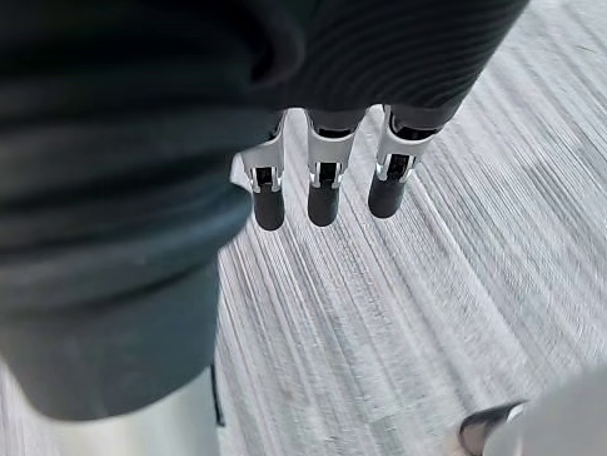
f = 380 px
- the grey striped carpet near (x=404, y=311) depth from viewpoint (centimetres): 58.6
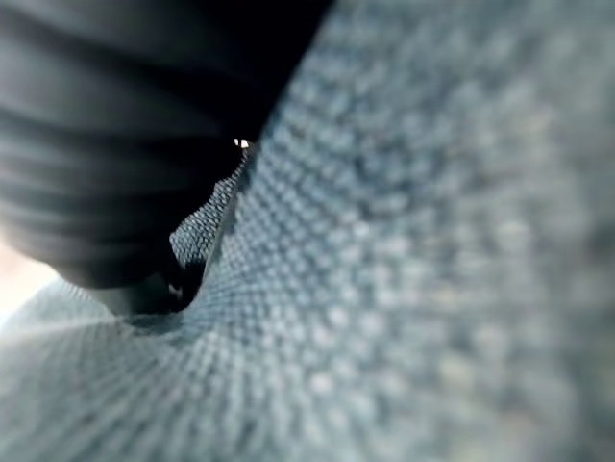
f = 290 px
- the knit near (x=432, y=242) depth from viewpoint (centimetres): 2.7
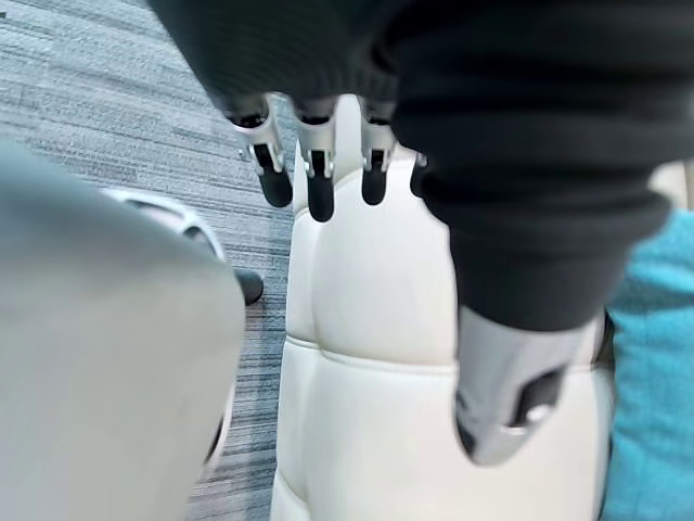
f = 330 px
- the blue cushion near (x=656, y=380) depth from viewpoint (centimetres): 33.1
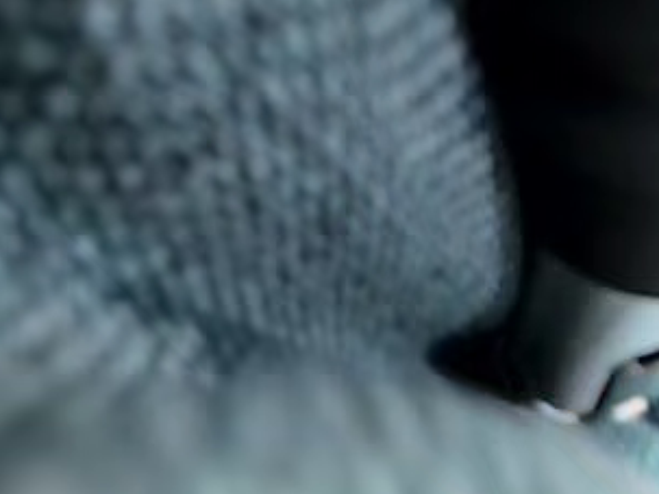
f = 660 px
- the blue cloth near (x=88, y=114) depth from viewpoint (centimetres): 7.5
